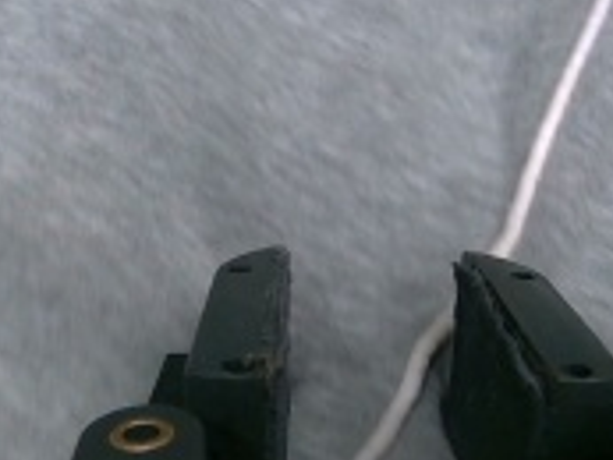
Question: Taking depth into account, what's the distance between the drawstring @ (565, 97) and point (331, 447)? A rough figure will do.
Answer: Approximately 7 centimetres.

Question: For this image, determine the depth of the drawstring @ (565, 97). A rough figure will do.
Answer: Approximately 13 centimetres.

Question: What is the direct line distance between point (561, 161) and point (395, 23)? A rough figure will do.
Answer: Straight line: 4 centimetres.

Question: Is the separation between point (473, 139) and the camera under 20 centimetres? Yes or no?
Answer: Yes

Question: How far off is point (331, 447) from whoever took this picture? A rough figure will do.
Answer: Around 9 centimetres.

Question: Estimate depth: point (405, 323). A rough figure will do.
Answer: Point (405, 323) sits about 10 centimetres away.

